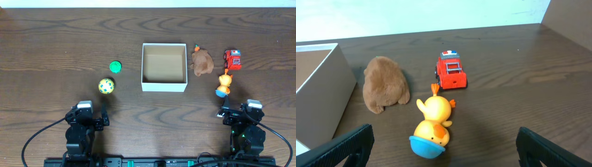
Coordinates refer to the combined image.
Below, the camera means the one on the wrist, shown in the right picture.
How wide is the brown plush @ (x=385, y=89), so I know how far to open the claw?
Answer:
7.9 cm
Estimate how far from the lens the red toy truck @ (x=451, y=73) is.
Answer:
30.4 cm
